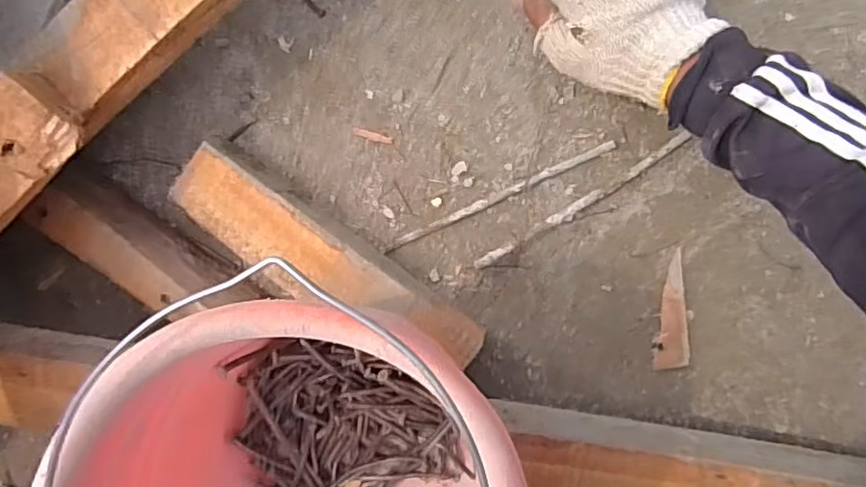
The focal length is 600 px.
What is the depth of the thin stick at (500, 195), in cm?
46.9
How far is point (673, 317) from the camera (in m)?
0.460
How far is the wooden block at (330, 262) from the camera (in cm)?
46.7
